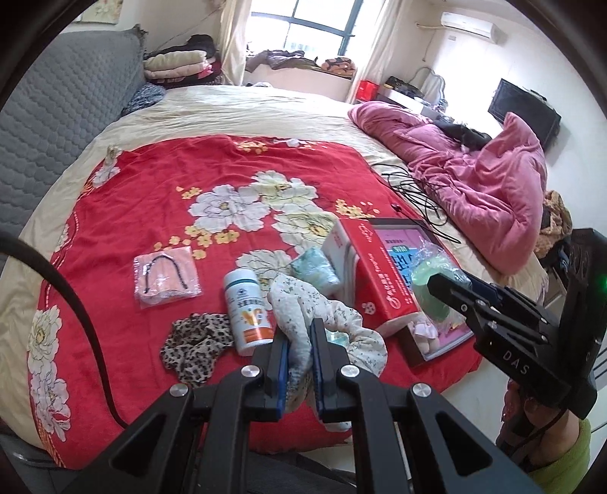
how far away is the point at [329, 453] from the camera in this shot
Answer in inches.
About 22.0 in.
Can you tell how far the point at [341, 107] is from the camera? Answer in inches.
About 53.7 in.
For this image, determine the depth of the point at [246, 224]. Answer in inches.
About 16.7 in.
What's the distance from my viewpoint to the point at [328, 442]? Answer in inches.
About 9.8 in.
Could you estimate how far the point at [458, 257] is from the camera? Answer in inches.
About 21.1 in.
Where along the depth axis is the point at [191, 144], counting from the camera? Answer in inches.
About 21.5 in.
